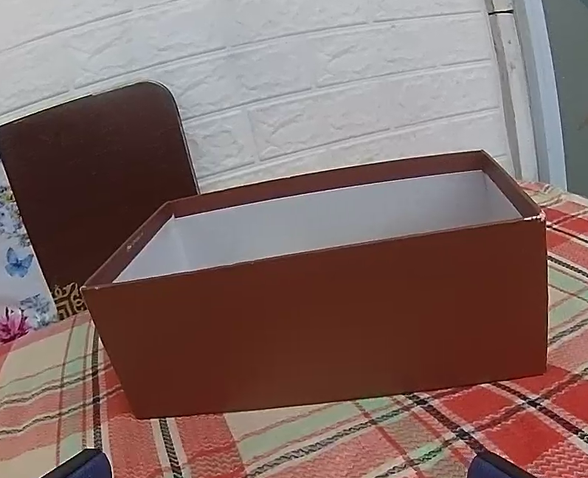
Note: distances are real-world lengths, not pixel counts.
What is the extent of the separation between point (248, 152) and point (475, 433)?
473mm

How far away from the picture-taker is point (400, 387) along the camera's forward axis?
1.031 feet

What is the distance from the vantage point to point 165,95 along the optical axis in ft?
1.952

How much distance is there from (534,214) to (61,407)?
36.4cm

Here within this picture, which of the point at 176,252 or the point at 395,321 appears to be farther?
the point at 176,252

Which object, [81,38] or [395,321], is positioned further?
[81,38]

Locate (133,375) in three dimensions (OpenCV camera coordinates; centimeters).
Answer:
(-10.4, 8.6, 33.6)

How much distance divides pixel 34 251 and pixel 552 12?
0.801 m

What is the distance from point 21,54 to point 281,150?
0.336m

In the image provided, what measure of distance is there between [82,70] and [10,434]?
40.3cm

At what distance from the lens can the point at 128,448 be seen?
0.318 meters

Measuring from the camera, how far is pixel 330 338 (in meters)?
0.306

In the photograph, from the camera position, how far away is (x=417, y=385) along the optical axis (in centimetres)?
31.2

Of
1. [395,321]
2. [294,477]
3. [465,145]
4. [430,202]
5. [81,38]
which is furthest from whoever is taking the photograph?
[465,145]

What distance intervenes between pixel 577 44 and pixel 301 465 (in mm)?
805

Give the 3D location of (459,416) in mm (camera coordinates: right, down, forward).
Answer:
(91, 95, 278)

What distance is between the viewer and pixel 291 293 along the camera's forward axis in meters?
0.297

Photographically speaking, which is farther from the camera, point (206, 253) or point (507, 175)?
point (206, 253)

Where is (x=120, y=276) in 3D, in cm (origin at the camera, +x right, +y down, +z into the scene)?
(-11.9, 2.4, 36.5)

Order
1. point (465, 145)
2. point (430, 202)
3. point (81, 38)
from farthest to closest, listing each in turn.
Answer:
point (465, 145)
point (81, 38)
point (430, 202)

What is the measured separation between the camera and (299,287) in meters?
0.295

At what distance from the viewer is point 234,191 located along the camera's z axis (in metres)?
0.464

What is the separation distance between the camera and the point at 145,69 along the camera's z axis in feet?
1.968
